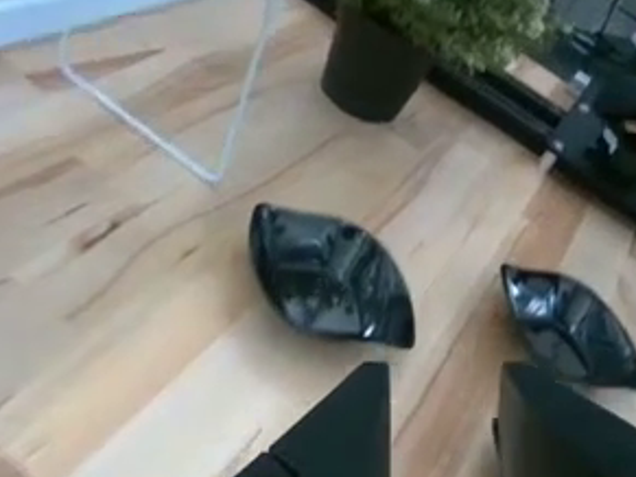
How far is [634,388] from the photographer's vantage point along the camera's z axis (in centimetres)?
40.5

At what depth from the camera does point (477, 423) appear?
37.0 cm

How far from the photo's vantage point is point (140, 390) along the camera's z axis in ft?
1.046

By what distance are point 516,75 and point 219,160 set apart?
15.48 inches

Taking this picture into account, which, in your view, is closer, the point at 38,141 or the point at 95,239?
the point at 95,239

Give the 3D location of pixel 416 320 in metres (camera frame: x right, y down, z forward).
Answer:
(0.059, 0.048, 0.412)

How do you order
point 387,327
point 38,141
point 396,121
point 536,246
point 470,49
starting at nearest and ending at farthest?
point 387,327, point 38,141, point 470,49, point 536,246, point 396,121

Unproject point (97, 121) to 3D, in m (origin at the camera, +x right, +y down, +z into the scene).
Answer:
(-0.131, -0.069, 0.442)

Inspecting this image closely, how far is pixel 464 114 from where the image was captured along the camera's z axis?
2.053 feet

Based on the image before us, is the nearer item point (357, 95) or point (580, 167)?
point (357, 95)

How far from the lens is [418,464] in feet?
1.112

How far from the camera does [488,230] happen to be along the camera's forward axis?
0.509 meters

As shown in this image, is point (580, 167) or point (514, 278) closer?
point (514, 278)

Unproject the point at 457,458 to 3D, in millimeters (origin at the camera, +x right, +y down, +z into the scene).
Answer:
(71, 111, 349)

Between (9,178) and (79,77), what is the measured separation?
109 mm

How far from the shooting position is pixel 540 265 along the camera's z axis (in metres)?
0.500

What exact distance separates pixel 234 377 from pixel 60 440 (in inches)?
3.25

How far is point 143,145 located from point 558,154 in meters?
0.352

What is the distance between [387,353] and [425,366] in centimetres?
2.2

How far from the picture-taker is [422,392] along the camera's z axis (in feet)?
1.223

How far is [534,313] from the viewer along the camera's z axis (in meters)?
0.420

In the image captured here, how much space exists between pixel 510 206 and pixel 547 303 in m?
0.132

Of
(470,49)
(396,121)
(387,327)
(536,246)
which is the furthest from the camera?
(396,121)
